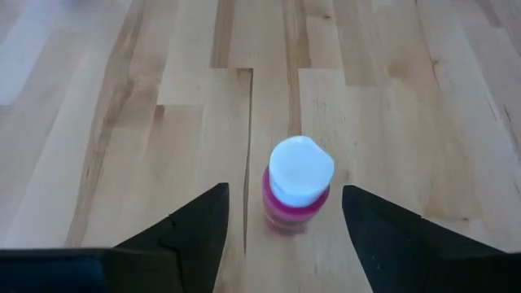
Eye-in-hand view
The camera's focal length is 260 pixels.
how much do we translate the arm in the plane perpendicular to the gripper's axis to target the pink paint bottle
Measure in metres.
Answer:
You'd go 0.005 metres to the right and 0.010 metres up.
